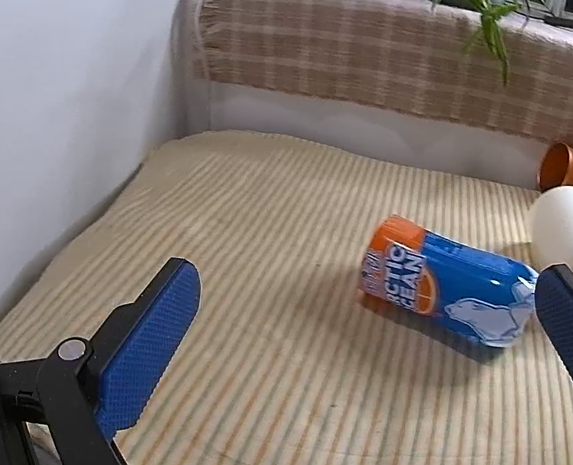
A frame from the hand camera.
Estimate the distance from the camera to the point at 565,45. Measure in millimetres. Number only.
356

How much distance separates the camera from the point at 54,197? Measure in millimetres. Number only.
375

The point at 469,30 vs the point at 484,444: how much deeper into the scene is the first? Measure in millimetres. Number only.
177

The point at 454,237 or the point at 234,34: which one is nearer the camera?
point at 454,237

